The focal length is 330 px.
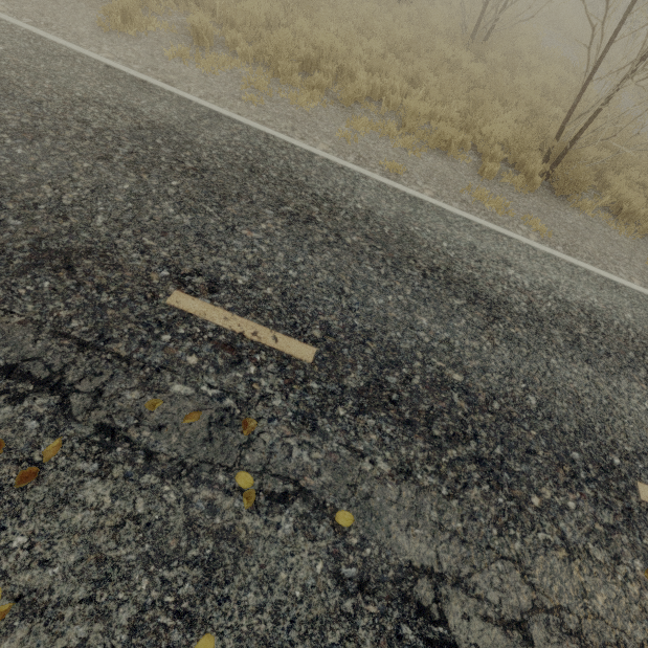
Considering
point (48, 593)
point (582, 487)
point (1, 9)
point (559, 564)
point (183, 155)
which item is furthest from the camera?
point (1, 9)

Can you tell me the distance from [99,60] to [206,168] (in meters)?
3.07

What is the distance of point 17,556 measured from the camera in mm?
2038

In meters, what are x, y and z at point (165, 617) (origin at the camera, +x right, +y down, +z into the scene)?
(-0.98, 1.82, 2.06)

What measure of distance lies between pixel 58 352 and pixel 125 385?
0.62 m

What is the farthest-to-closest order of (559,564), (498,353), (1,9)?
(1,9)
(498,353)
(559,564)

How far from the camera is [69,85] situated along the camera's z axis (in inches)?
185

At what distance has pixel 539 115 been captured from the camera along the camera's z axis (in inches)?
358

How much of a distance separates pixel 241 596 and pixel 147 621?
56 centimetres

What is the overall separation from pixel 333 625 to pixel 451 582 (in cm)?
95

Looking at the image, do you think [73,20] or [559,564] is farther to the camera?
[73,20]

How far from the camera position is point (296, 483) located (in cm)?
262

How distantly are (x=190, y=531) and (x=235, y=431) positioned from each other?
72 cm

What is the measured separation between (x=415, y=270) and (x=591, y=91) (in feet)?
40.2

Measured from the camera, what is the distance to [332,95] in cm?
703

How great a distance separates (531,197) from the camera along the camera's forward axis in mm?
6751

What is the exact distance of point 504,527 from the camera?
2.83 m

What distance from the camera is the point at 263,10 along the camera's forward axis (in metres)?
7.21

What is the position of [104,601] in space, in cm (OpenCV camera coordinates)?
(-135, 170, 203)

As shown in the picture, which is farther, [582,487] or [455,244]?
[455,244]

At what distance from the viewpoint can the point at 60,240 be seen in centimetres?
325

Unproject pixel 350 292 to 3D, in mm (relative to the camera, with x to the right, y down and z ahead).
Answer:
(298, -357, 3829)

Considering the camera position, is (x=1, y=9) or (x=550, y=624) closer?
(x=550, y=624)
